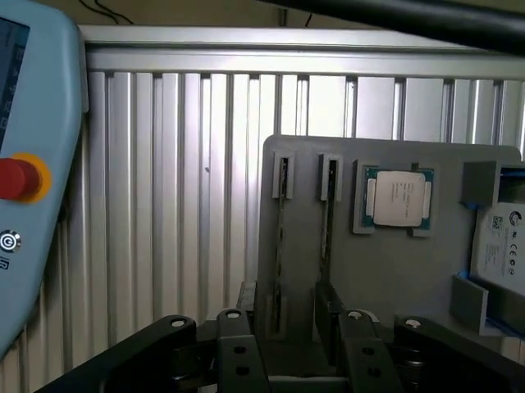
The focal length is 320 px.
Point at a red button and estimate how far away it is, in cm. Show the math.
Location: (20, 180)
Edge pixels: (20, 160), (20, 198)
Apparent size = 198 - 160 = 38 px
True size ≈ 2.7 cm
Depth = focal length * true size / apparent size = 320 * 2.7 / 38 = 22.7 cm
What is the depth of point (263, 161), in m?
0.263
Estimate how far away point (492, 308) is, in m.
0.231
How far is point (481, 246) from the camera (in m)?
0.245
